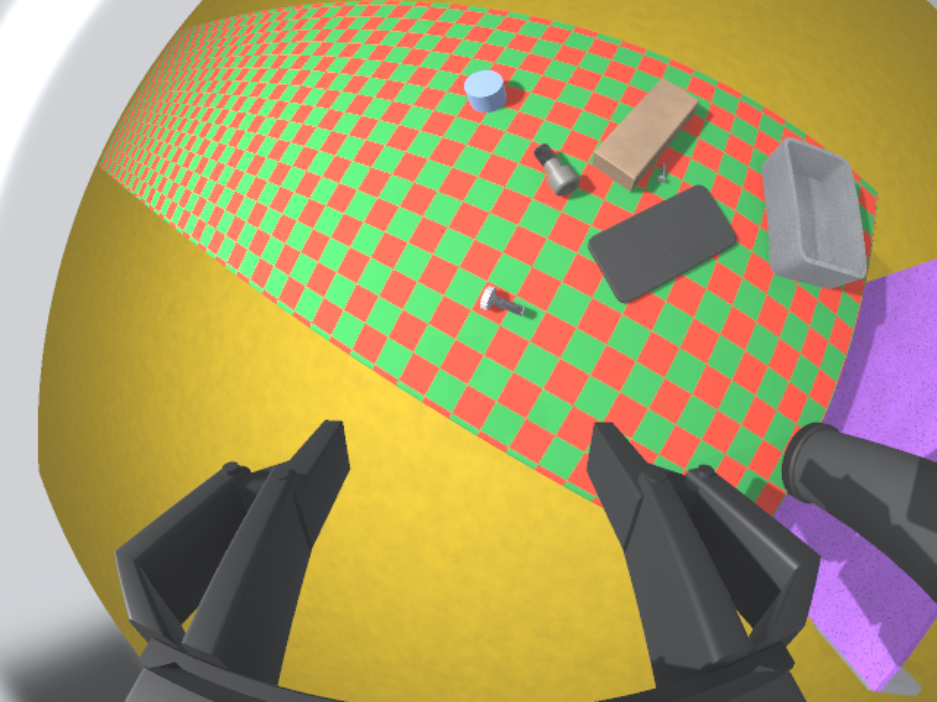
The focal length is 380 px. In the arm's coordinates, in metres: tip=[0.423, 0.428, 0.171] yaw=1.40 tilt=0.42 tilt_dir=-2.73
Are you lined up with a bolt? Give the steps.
Bolt: at (498, 302)
Where the gripper would land: (531, 394)
Error right in the picture ~ -0.031 m
Error up in the picture ~ 0.090 m
Picture right, in the arm's axes = (cos(yaw), sin(yaw)) = (cos(1.40), sin(1.40)) = (0.170, 0.985)
Picture up, in the arm's axes = (-sin(yaw), cos(yaw)) = (-0.985, 0.170)
Move = error right * picture right + error up * picture up = -0.031 * (0.170, 0.985) + 0.090 * (-0.985, 0.170) = (-0.094, -0.015) m
New position = tip + move = (0.423, 0.428) + (-0.094, -0.015) = (0.329, 0.413) m
Length of the move = sqrt((-0.094)**2 + (-0.015)**2) = 0.095 m
Lined up (within 0.02 m)? 0.095 >= 0.02, so no
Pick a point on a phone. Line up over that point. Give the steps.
Phone: at (661, 243)
Where the gripper would land: (531, 394)
Error right in the picture ~ 0.137 m
Error up in the picture ~ 0.151 m
Picture right, in the arm's axes = (cos(yaw), sin(yaw)) = (cos(1.40), sin(1.40)) = (0.170, 0.985)
Picture up, in the arm's axes = (-sin(yaw), cos(yaw)) = (-0.985, 0.170)
Move = error right * picture right + error up * picture up = 0.137 * (0.170, 0.985) + 0.151 * (-0.985, 0.170) = (-0.125, 0.161) m
New position = tip + move = (0.423, 0.428) + (-0.125, 0.161) = (0.298, 0.589) m
Length of the move = sqrt((-0.125)**2 + 0.161**2) = 0.204 m
Already lined up (within 0.02 m)? 0.204 >= 0.02, so no
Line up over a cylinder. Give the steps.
Cylinder: at (485, 91)
Where the gripper would land: (531, 394)
Error right in the picture ~ -0.038 m
Error up in the picture ~ 0.342 m
Picture right, in the arm's axes = (cos(yaw), sin(yaw)) = (cos(1.40), sin(1.40)) = (0.170, 0.985)
Picture up, in the arm's axes = (-sin(yaw), cos(yaw)) = (-0.985, 0.170)
Move = error right * picture right + error up * picture up = -0.038 * (0.170, 0.985) + 0.342 * (-0.985, 0.170) = (-0.343, 0.021) m
New position = tip + move = (0.423, 0.428) + (-0.343, 0.021) = (0.080, 0.449) m
Length of the move = sqrt((-0.343)**2 + 0.021**2) = 0.344 m
Already lined up (within 0.02 m)? 0.344 >= 0.02, so no
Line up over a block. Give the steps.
Block: at (644, 133)
Where the gripper would land: (531, 394)
Error right in the picture ~ 0.132 m
Error up in the picture ~ 0.268 m
Picture right, in the arm's axes = (cos(yaw), sin(yaw)) = (cos(1.40), sin(1.40)) = (0.170, 0.985)
Picture up, in the arm's axes = (-sin(yaw), cos(yaw)) = (-0.985, 0.170)
Move = error right * picture right + error up * picture up = 0.132 * (0.170, 0.985) + 0.268 * (-0.985, 0.170) = (-0.242, 0.176) m
New position = tip + move = (0.423, 0.428) + (-0.242, 0.176) = (0.181, 0.604) m
Length of the move = sqrt((-0.242)**2 + 0.176**2) = 0.299 m
Already lined up (within 0.02 m)? 0.299 >= 0.02, so no
